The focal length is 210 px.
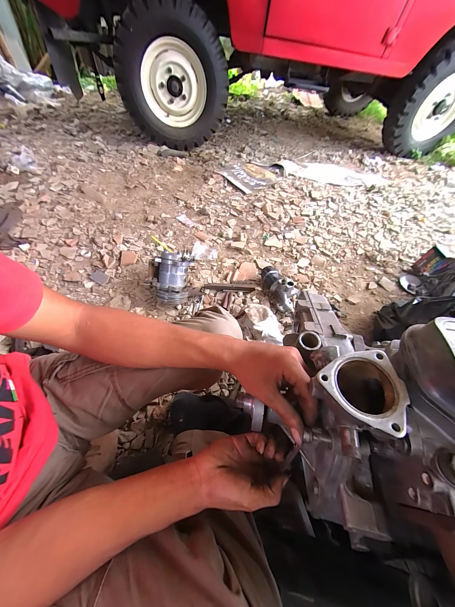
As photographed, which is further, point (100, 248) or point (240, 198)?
point (240, 198)

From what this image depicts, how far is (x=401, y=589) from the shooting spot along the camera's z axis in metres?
0.31

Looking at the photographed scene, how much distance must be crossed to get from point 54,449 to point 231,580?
11.68 inches

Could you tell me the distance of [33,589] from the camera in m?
0.22

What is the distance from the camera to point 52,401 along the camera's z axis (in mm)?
352

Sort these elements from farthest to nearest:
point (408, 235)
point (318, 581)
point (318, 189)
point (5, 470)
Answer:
1. point (318, 189)
2. point (408, 235)
3. point (318, 581)
4. point (5, 470)

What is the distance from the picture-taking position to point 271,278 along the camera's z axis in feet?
3.18

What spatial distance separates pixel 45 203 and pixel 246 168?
4.535 ft

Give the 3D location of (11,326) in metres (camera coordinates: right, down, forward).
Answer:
(-0.239, 0.025, 0.235)

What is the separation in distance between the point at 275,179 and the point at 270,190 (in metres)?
0.16

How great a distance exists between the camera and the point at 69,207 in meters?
1.24

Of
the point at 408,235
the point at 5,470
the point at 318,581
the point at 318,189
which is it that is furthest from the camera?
the point at 318,189

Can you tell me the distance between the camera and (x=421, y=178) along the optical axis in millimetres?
1842

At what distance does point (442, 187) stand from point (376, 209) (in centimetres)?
83.2

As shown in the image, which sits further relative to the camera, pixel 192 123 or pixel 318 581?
pixel 192 123

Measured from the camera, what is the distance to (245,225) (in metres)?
1.27

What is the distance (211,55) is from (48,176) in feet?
4.32

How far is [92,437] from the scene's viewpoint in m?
0.39

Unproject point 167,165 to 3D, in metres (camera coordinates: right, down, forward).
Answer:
(-0.453, -1.046, 1.619)

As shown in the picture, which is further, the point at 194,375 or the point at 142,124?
the point at 142,124

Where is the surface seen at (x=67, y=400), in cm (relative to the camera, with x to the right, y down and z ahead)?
(-26.1, 15.7, 34.7)

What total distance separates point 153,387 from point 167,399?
1.430ft

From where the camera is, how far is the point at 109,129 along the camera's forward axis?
6.532 ft
